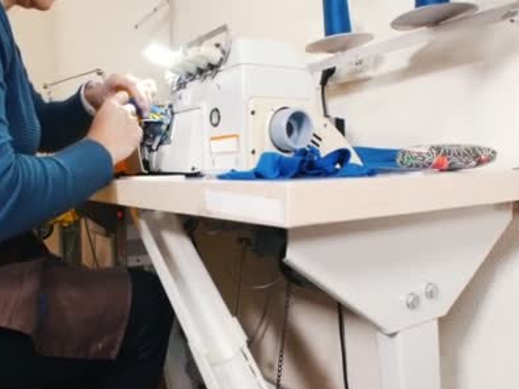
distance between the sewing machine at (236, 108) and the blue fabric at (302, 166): 32.6 centimetres.
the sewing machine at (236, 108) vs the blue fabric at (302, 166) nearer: The blue fabric.
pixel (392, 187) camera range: 89.5 centimetres.
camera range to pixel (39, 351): 109.0 centimetres.
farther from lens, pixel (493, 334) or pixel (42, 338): Pixel (493, 334).
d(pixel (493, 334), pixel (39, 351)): 110.1 centimetres.
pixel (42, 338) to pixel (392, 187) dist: 67.7 centimetres.
